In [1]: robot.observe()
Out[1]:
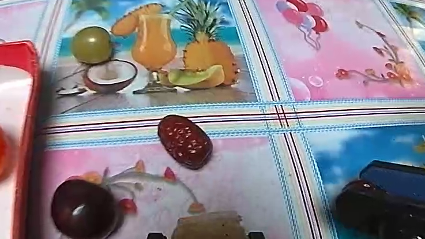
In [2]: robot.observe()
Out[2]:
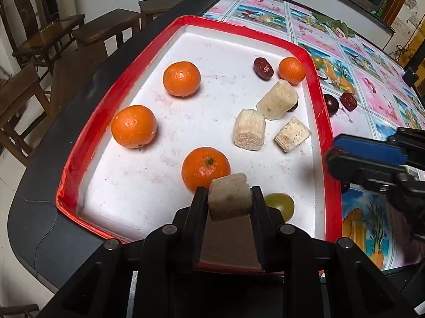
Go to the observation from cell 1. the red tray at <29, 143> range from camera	6.1 inches
